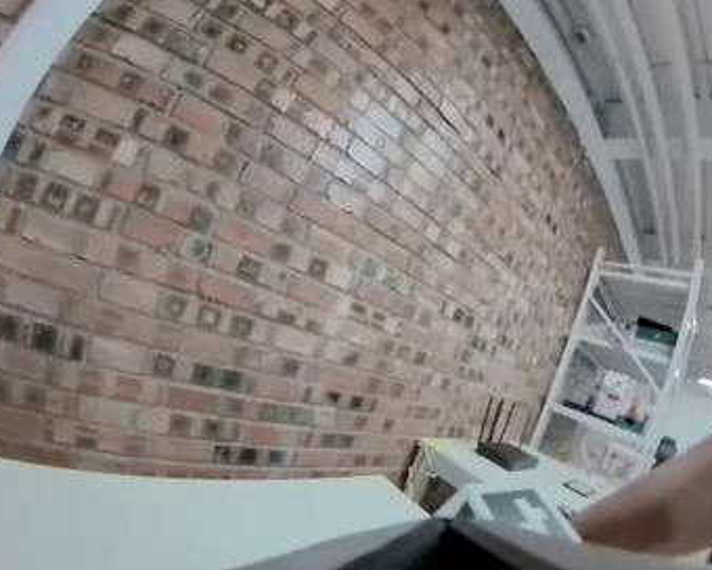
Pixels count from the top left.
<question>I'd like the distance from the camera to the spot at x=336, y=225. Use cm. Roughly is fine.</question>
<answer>The depth is 77 cm.</answer>
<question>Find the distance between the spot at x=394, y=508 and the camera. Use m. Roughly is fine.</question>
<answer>The depth is 0.46 m.</answer>
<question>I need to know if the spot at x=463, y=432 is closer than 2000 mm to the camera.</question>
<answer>yes</answer>
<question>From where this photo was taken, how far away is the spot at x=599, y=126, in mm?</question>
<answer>Approximately 1450 mm.</answer>
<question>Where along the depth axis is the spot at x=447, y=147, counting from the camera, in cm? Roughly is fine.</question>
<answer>Close to 91 cm.</answer>
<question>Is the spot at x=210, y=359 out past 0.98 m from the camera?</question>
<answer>no</answer>
